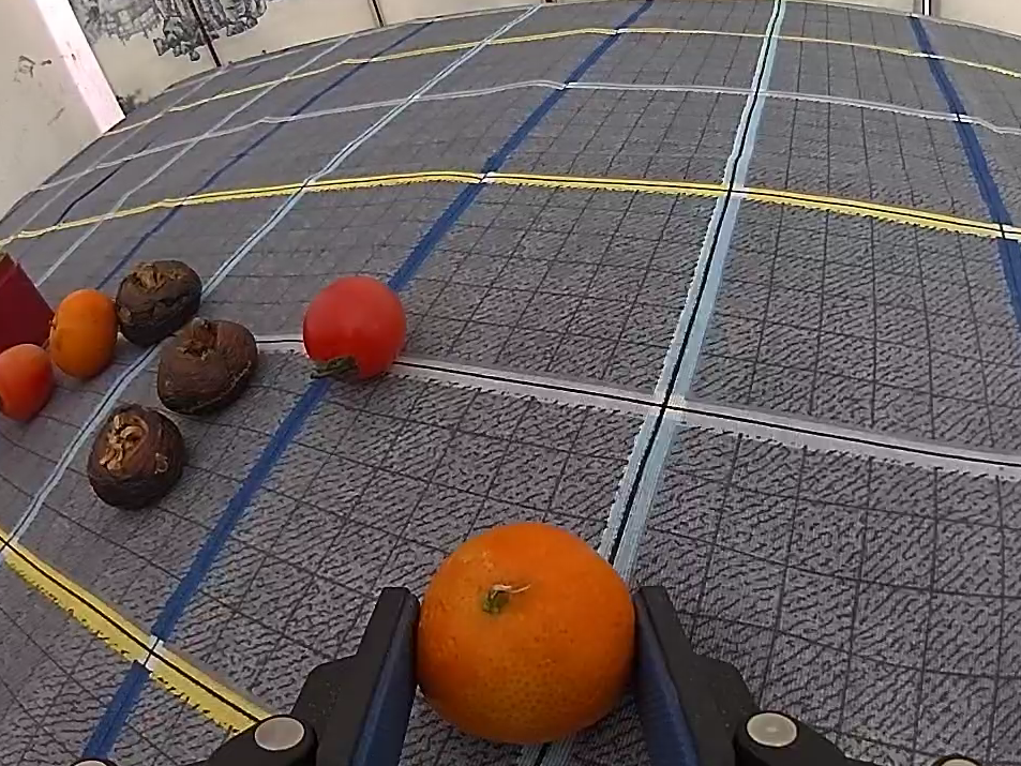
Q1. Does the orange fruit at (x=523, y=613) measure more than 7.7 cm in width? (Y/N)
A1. N

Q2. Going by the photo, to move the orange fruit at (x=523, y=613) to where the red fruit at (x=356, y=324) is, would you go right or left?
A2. left

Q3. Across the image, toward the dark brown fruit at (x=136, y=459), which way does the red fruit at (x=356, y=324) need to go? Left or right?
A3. left

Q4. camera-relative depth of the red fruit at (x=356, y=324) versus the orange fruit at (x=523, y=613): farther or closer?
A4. farther

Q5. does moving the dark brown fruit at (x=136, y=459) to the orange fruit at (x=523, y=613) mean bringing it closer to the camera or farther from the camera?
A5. closer

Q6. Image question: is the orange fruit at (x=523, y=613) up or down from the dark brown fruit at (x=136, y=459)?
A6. down

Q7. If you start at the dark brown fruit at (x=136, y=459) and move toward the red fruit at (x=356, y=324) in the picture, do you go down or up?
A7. up

